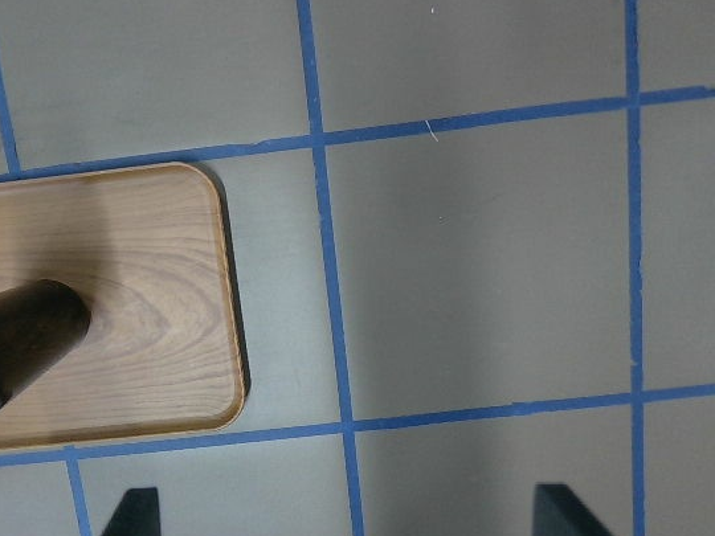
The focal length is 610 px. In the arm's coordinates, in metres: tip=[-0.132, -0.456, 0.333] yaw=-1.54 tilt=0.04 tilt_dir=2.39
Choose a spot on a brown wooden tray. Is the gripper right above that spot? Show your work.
Brown wooden tray: pixel (134, 238)
Spot straight below the gripper: (323, 293)
Offset right in the picture ≈ -0.153 m
Offset up in the picture ≈ 0.047 m
Picture right, in the arm's axes = (cos(yaw), sin(yaw)) = (cos(-1.54), sin(-1.54)) = (0.031, -1.000)
Picture up, in the arm's axes = (-sin(yaw), cos(yaw)) = (1.000, 0.031)
Move = offset right × picture right + offset up × picture up = -0.153 × (0.031, -1.000) + 0.047 × (1.000, 0.031) = (0.042, 0.154) m
New position = tip + move = (-0.132, -0.456) + (0.042, 0.154) = (-0.090, -0.302) m
Length of the move = √(0.042² + 0.154²) = 0.160 m
Lined up (within 0.02 m)? 0.160 ≥ 0.02, so no
